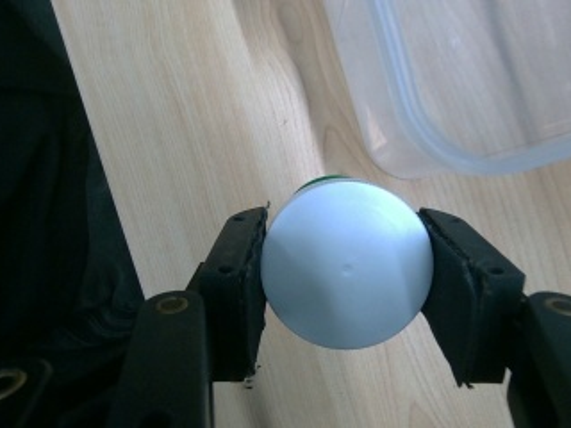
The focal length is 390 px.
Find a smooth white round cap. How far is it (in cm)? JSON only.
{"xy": [345, 263], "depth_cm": 8.6}
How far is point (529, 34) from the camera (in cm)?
23.5
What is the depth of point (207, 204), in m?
0.23
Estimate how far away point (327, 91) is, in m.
0.23
